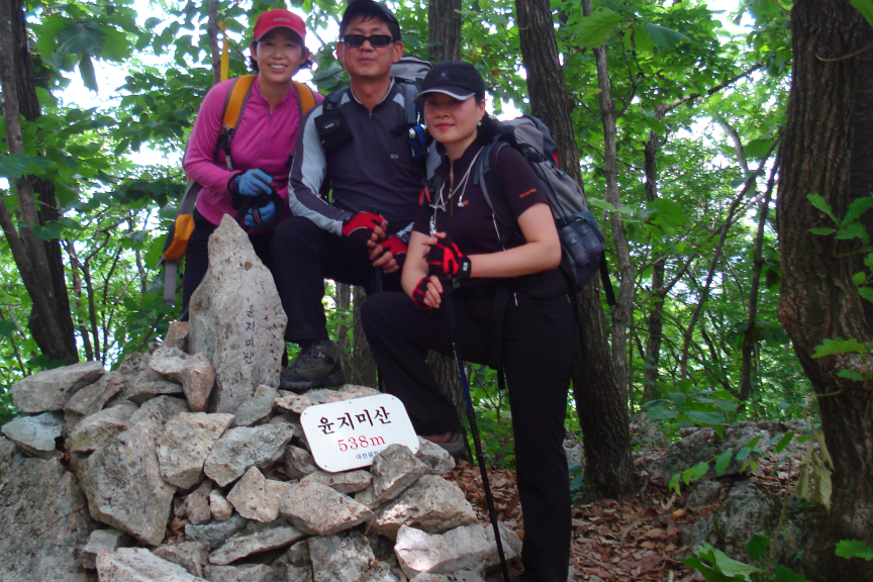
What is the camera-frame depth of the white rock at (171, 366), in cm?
366.8
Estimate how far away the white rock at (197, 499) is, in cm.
312.1
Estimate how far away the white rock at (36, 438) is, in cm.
358.0
